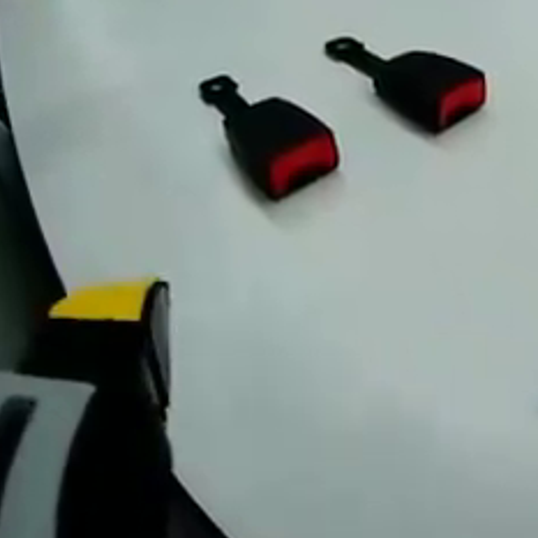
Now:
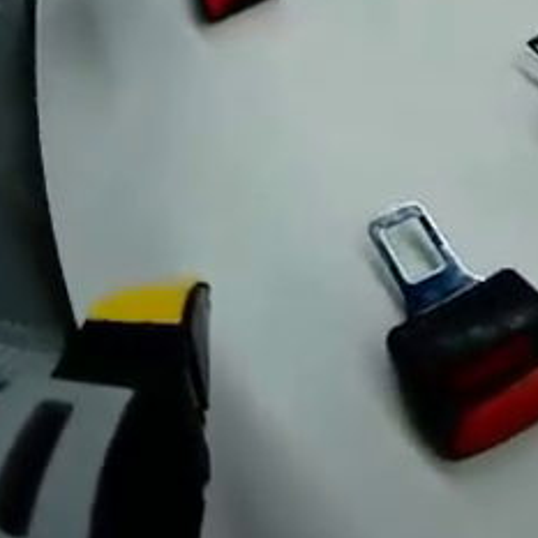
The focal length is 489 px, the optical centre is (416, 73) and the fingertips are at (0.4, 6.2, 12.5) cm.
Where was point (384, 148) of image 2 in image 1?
[523, 321]
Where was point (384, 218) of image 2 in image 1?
out of view
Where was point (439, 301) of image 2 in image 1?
out of view
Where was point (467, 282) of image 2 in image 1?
out of view
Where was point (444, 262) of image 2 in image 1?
out of view
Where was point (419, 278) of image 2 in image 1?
out of view
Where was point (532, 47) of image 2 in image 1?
out of view
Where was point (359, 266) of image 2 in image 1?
out of view
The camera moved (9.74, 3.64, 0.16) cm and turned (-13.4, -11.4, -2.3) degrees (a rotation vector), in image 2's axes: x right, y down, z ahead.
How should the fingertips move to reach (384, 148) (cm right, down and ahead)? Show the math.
Same point in image 1: (523, 321)
Lens distortion: significant, but it mostly cancels in the depth
With the camera's turn undone = (523, 321) rotated by (13.4, 11.4, 2.3) degrees = (609, 206)
Parallax in x = 609 - 384 = 225 px
Pixels from centre = 609 - 416 = 193 px
Depth = (focal length * move right - pixels from centre * move ahead) / parallax = (489 * 9.74 - 193 * 0.16) / 225 = (4762.86 - 30.88) / 225 = 4731.98 / 225 = 21.0 cm
Right of the camera = (x - centre x) * depth / focal length = (384 - 416) * 21.0 / 489 = -1.4 cm
Down from the camera = (y - centre y) * depth / focal length = (148 - 73) * 21.0 / 489 = 3.2 cm
Offset = (right, down, depth) - fingertips = (-1.4, 3.2, 21.0) - (0.4, 6.2, 12.5) = (-1.8, -3.0, 8.5) cm
Would closing now pinch that exact spot? no
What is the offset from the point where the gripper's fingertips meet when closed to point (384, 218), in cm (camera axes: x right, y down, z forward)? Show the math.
Same point in image 1: out of view, so can't triangulate
Estimated depth ~ 16.4 cm
Right of the camera = (x - centre x) * depth / focal length = (384 - 416) * 16.4 / 489 = -1.1 cm
Down from the camera = (y - centre y) * depth / focal length = (218 - 73) * 16.4 / 489 = 4.9 cm
Offset = (right, down, depth) - fingertips = (-1.1, 4.9, 16.4) - (0.4, 6.2, 12.5) = (-1.5, -1.3, 3.9) cm
Would closing now pinch that exact spot? no
